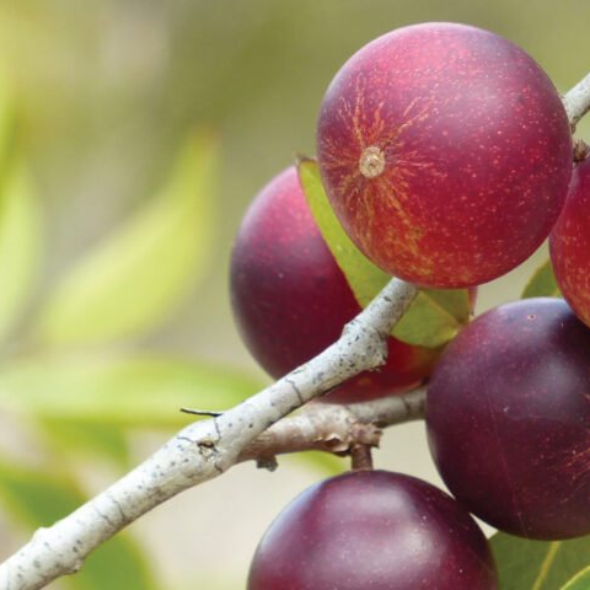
Question: How distant is the surface at (x=289, y=241) from the surface at (x=477, y=85)? No need to be exact.
Answer: The Euclidean distance from the surface at (x=477, y=85) to the surface at (x=289, y=241) measures 5 centimetres.

Question: Need to know the nearer one: the dark purple fruit near (x=445, y=154) or the surface at (x=289, y=241).
Answer: Of the dark purple fruit near (x=445, y=154) and the surface at (x=289, y=241), the camera is closer to the dark purple fruit near (x=445, y=154).

Question: I want to know how far the surface at (x=477, y=85) is from the camera. No need to be exact.
Answer: The camera's distance to the surface at (x=477, y=85) comes out to 19 centimetres.

